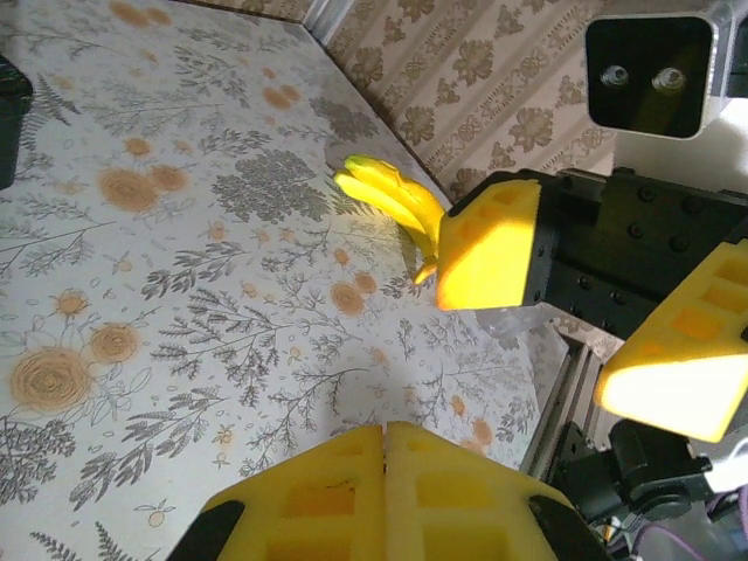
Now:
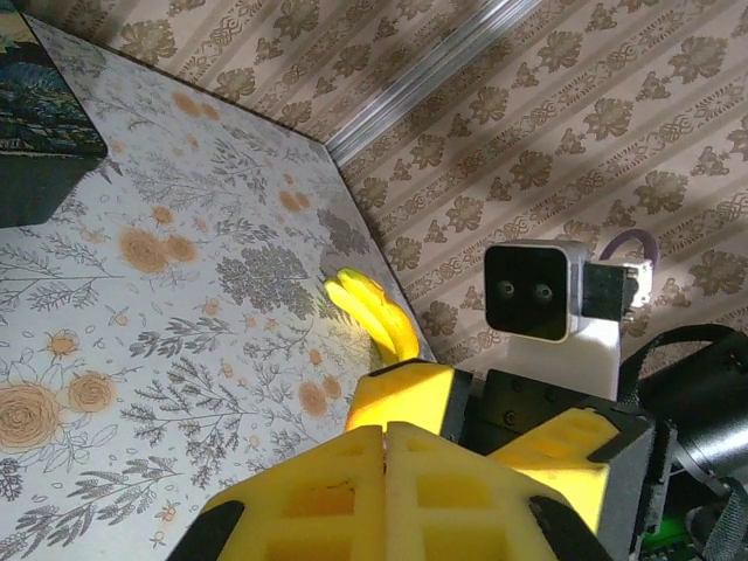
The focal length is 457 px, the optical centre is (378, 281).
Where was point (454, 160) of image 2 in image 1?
[449, 0]
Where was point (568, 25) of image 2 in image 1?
out of view
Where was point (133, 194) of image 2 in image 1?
[99, 132]
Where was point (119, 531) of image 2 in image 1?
[181, 460]
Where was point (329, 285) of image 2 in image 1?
[339, 179]
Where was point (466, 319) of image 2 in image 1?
hidden
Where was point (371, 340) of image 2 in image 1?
[397, 226]
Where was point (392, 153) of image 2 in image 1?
[378, 12]
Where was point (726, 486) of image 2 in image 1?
out of view
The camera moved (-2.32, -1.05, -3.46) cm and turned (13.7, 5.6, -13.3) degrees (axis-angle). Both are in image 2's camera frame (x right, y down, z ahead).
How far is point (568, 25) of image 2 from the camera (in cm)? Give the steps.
Same point in image 1: out of view, so can't triangulate
Depth by eye ≈ 73.3 cm
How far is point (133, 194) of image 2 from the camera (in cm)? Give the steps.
Same point in image 1: (99, 132)
Lens distortion: small
With the camera's turn undone = (99, 132) rotated by (-13.7, -5.6, 13.3) degrees = (85, 176)
Parallax in x = 85 − 133 = -48 px
Pixels from centre = 85 − 378 = -293 px
Depth = (focal length × move right − pixels from centre × move ahead) ÷ parallax = (457 × (-2.32) − (-293) × (-3.46)) ÷ (-48) = (-1060.24 − 1013.78) ÷ (-48) = -2074.02 ÷ (-48) = 43.2 cm
